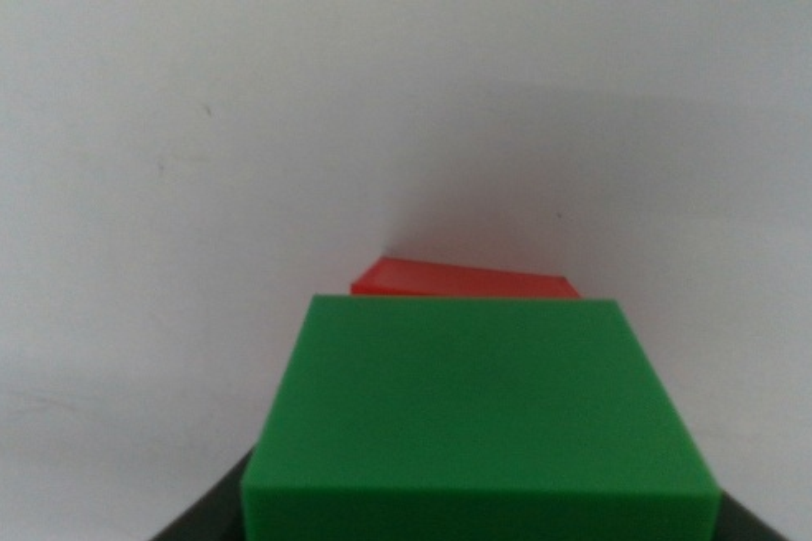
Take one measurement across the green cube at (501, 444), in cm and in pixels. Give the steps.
True size ≈ 5.0 cm
Edges: (258, 444), (693, 444)
Size in pixels = 693 − 258 = 435 px
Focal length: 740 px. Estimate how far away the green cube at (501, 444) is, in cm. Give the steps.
Distance from the camera = focal length × true size ÷ size in pixels = 740 × 5.0 ÷ 435 = 8.5 cm
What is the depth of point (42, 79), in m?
0.191
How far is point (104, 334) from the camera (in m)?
0.200
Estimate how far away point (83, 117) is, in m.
0.192
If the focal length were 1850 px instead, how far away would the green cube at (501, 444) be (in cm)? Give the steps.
Distance from the camera = focal length × true size ÷ size in pixels = 1850 × 5.0 ÷ 435 = 21.3 cm
